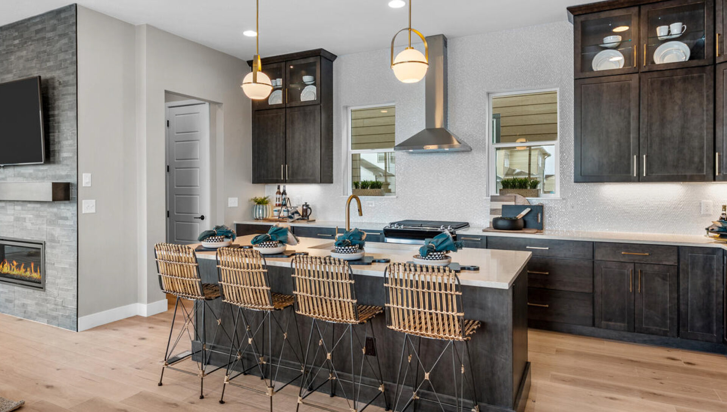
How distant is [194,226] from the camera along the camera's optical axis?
5719mm

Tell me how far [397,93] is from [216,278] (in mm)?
3126

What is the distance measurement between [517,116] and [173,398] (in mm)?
4099

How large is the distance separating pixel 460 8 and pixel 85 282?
14.1 feet

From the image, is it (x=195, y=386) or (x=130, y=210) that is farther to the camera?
(x=130, y=210)

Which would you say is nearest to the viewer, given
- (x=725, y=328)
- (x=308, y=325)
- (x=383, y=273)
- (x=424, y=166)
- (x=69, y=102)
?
(x=383, y=273)

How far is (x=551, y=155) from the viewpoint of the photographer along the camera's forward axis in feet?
15.3

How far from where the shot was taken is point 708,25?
3.73 metres

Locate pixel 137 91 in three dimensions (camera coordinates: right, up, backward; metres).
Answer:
(-2.30, 1.16, -4.57)

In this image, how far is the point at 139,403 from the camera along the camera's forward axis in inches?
106

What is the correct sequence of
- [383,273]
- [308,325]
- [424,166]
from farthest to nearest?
[424,166] → [308,325] → [383,273]

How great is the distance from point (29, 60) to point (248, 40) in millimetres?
2161

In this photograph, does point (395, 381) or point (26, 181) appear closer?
point (395, 381)

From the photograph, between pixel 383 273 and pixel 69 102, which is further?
pixel 69 102

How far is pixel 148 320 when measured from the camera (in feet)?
14.5

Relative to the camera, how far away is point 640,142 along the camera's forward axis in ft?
13.0

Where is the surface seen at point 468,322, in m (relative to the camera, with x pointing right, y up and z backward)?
(0.56, -0.62, -2.37)

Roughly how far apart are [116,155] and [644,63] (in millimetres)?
4973

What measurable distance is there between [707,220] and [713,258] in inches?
26.0

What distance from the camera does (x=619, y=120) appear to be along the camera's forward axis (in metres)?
4.04

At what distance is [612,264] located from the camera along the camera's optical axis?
152 inches

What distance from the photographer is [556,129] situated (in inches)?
182

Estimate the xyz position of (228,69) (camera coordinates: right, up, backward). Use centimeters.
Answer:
(-169, 171, -562)
